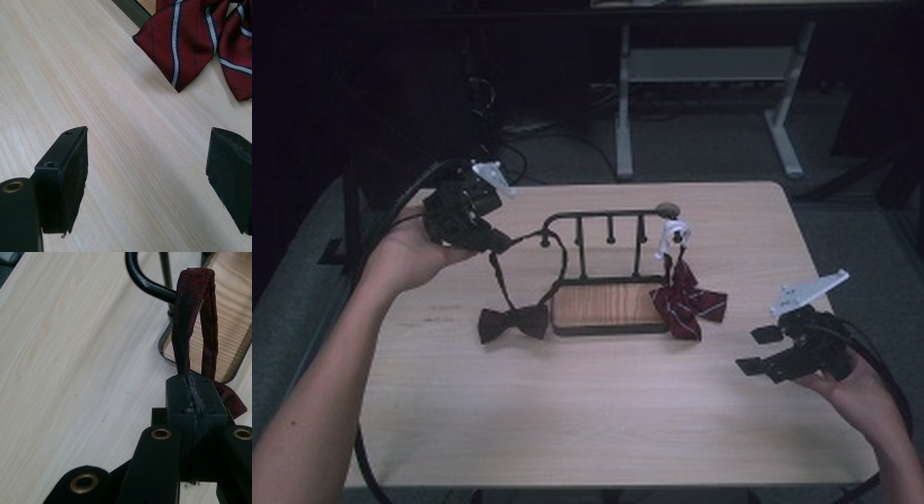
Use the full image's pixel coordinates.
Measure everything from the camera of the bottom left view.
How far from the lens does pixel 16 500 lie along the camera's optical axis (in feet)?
1.12

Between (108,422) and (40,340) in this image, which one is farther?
(40,340)

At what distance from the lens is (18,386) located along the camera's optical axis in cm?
37.1

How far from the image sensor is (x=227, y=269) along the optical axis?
0.30m

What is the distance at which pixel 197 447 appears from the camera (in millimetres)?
79

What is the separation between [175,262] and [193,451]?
0.33m

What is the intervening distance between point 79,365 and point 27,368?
0.258 feet

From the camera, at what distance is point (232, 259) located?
0.997ft

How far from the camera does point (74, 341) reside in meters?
0.36

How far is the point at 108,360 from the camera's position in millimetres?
339

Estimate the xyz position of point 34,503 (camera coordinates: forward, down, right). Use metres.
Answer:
(0.333, 0.162, -0.116)

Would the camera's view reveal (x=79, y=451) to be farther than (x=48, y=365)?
No

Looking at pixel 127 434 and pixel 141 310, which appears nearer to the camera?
pixel 127 434

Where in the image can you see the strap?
(186,310)

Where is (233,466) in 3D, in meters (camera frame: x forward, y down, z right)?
(0.062, 0.024, 0.029)

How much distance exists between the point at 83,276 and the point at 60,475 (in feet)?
0.92

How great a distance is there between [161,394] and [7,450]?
0.736 feet

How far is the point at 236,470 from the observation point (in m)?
0.06
